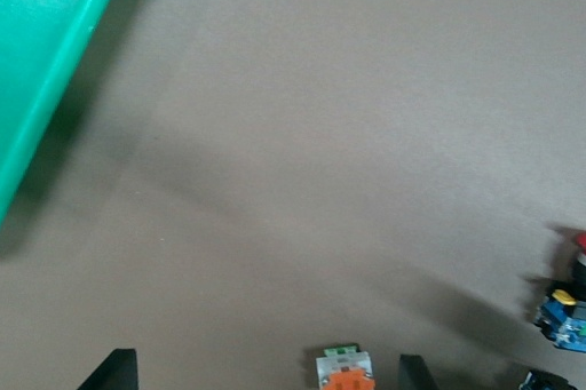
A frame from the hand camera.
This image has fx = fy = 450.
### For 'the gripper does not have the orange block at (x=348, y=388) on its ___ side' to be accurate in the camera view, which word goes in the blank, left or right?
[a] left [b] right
a

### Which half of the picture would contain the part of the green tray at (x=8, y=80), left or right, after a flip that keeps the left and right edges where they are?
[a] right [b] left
b

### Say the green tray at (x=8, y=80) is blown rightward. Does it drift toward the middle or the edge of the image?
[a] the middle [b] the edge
a

